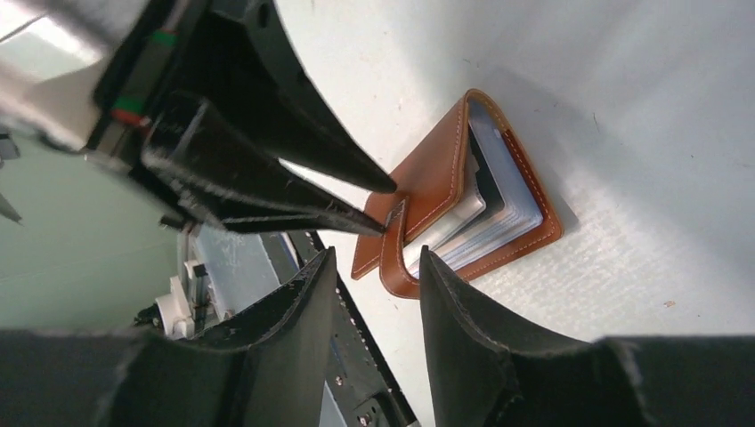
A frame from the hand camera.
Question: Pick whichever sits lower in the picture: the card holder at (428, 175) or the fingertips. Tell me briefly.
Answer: In the picture, the fingertips appear lower than the card holder at (428, 175).

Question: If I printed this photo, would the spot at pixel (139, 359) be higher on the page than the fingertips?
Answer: No.

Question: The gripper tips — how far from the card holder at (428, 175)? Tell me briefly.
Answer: Approximately 2.1 inches.

